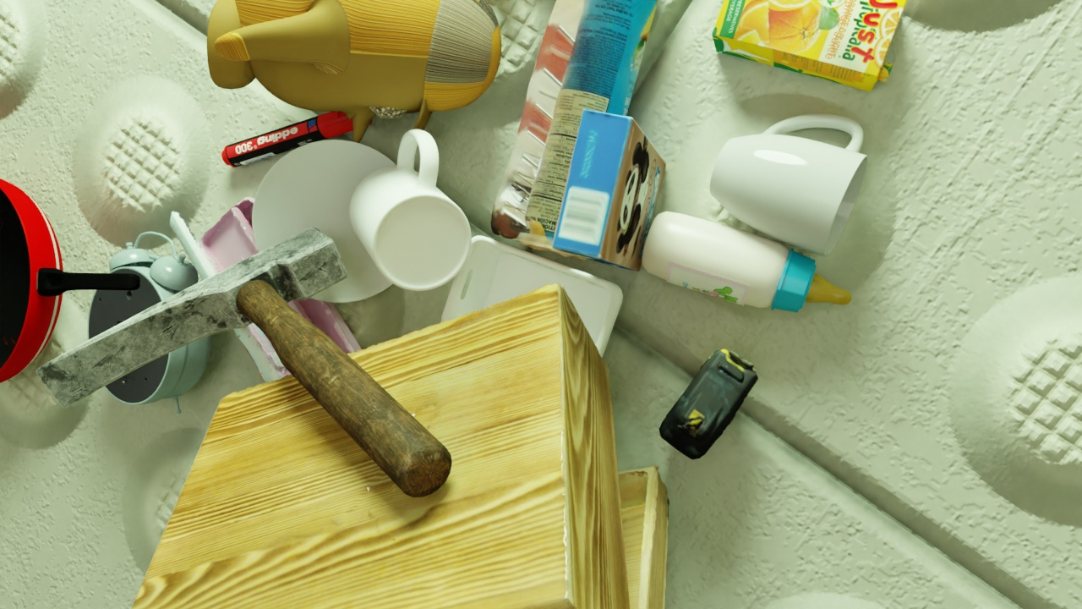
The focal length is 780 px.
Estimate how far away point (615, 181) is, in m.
0.514
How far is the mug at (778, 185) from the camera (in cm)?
54.4
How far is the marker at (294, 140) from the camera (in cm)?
68.2
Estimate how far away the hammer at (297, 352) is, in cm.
48.5
